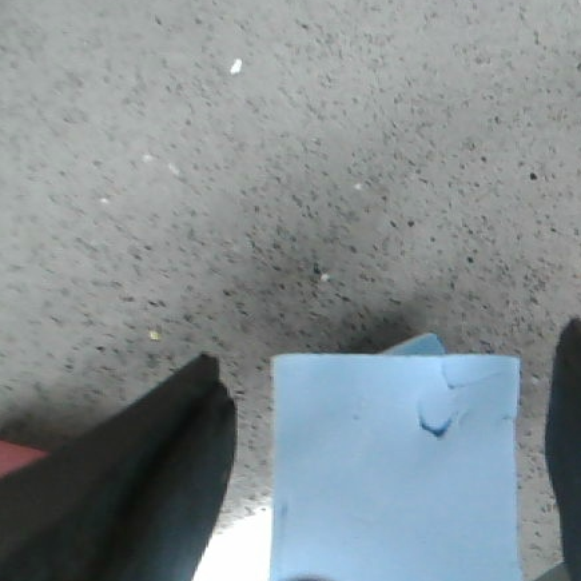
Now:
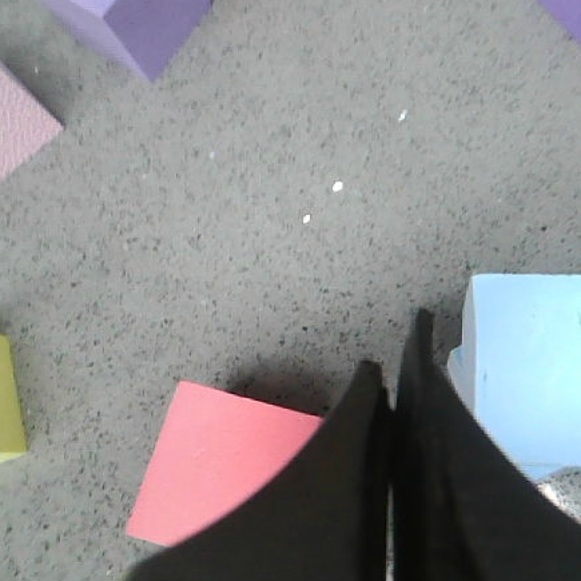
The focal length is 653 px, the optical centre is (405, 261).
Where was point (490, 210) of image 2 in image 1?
[346, 198]
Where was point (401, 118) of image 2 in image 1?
[234, 69]
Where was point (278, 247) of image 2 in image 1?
[62, 240]
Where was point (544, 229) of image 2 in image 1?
[411, 223]
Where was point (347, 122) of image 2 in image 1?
[162, 71]
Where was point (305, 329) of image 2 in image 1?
[100, 349]
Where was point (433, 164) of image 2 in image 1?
[275, 135]
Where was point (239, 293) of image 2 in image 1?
[7, 301]
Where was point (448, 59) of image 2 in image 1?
out of view
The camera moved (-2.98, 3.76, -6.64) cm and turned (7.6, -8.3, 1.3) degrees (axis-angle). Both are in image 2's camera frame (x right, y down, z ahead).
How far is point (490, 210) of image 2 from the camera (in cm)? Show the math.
Match in image 1: (346, 198)
Lens distortion: small
With the camera's turn undone = (346, 198) rotated by (-7.6, 8.3, -1.3) degrees = (441, 285)
Disparity in y = 285 - 210 = 75 px
Pixels from centre = 285 - 261 = 24 px
Depth = (focal length * move down - pixels from centre * move ahead) / disparity = (653 * 3.76 - 24 * (-6.64)) / 75 = (2455.28 - (-159.36)) / 75 = 2614.64 / 75 = 34.9 cm
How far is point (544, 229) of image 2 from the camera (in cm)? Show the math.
Match in image 1: (411, 223)
Lens distortion: small
With the camera's turn undone = (411, 223) rotated by (-7.6, 8.3, -1.3) degrees = (507, 309)
Disparity in y = 309 - 229 = 80 px
Pixels from centre = 309 - 261 = 48 px
Depth = (focal length * move down - pixels from centre * move ahead) / disparity = (653 * 3.76 - 48 * (-6.64)) / 80 = (2455.28 - (-318.72)) / 80 = 2774 / 80 = 34.7 cm
